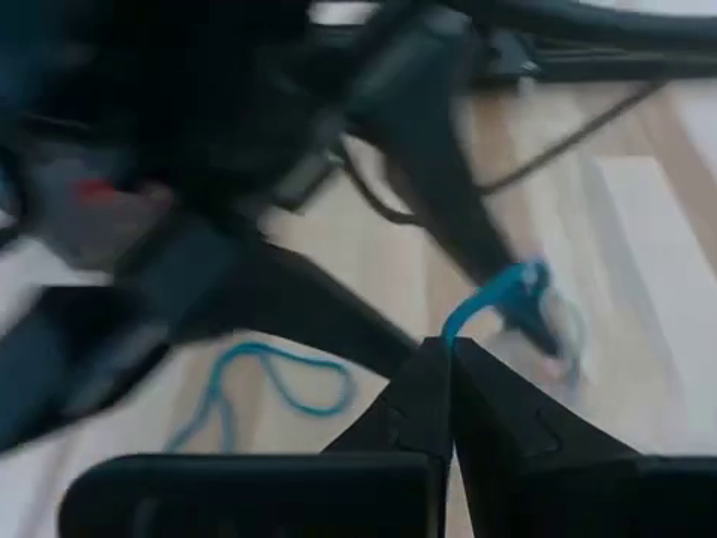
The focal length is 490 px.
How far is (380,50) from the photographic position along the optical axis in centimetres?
11.4

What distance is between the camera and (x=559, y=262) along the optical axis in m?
0.292

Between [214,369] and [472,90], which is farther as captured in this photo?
[472,90]

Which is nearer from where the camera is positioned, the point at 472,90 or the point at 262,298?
the point at 262,298

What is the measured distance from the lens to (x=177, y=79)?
4.10 inches

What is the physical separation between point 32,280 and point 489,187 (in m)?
0.312

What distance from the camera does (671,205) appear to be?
31.1 cm

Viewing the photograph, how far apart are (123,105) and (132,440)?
20.1 centimetres

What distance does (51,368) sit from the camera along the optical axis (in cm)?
10.7

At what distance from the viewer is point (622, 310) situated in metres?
0.265

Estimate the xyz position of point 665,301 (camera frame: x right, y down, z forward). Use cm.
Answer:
(17.9, 1.9, 26.5)

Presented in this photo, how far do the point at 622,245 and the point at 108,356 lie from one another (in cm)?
29.0

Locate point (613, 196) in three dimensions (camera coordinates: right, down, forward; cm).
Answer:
(17.8, -5.1, 32.2)

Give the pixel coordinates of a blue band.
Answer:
(508, 290)

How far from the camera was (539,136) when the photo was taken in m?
0.371

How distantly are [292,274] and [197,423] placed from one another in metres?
0.176

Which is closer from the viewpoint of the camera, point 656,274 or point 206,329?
point 206,329

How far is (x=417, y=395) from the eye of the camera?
0.246 feet
